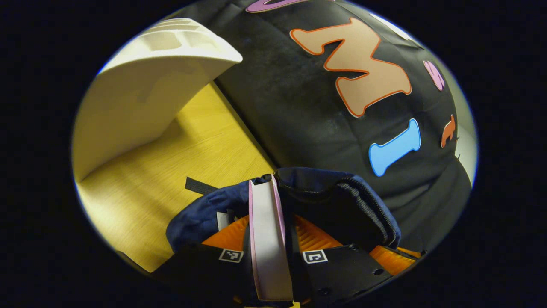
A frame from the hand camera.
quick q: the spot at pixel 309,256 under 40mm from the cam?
no
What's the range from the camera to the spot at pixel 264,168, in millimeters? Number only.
457
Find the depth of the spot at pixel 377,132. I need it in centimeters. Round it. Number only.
35
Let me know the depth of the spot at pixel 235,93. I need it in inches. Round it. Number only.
15
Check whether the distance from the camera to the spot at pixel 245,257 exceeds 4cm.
yes
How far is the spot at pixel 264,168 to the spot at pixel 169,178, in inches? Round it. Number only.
12
